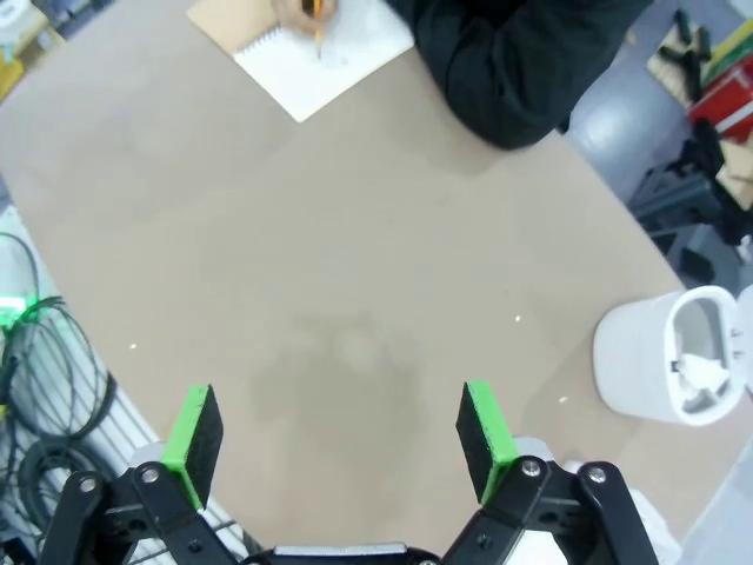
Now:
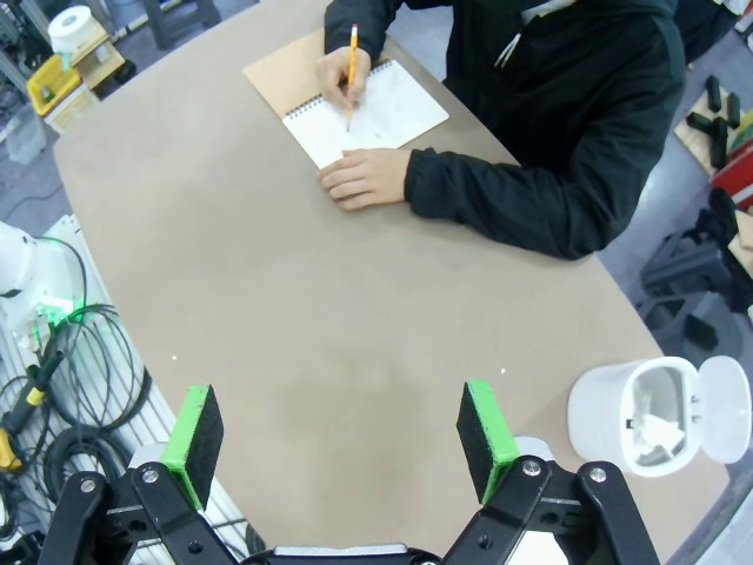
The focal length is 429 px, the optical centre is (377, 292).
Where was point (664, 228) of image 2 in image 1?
[644, 163]
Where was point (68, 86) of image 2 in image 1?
[13, 79]
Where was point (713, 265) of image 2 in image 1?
[701, 196]
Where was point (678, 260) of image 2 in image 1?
[663, 194]
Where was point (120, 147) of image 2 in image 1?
[56, 117]
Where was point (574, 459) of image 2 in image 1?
[604, 412]
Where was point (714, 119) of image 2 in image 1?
[686, 52]
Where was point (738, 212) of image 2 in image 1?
[722, 142]
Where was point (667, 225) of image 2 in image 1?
[647, 160]
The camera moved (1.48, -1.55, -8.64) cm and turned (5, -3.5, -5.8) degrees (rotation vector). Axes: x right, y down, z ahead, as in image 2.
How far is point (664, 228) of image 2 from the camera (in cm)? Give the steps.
Same point in image 1: (644, 163)
Lens distortion: too large to triangulate
Depth: about 155.2 cm
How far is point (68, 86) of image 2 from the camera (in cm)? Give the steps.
Same point in image 1: (13, 79)
Lens distortion: too large to triangulate
Depth: about 140.5 cm
